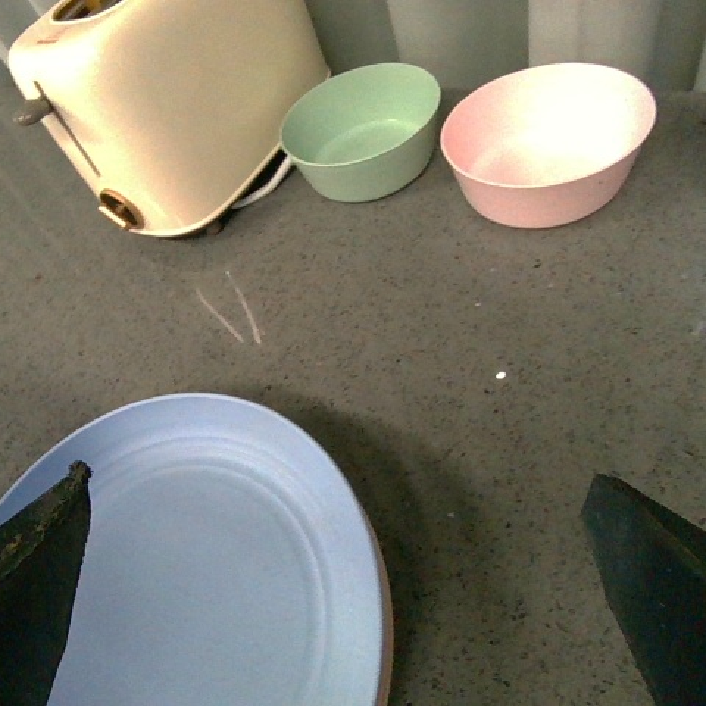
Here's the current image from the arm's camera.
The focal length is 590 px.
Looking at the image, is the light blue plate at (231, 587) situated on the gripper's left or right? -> left
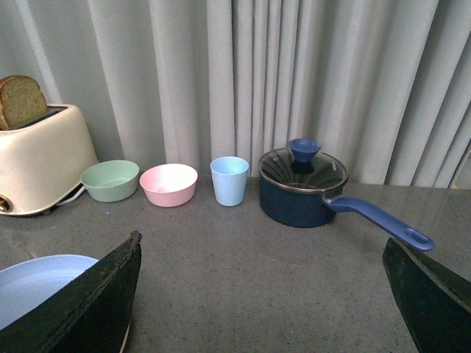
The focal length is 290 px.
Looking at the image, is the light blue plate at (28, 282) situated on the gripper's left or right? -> left
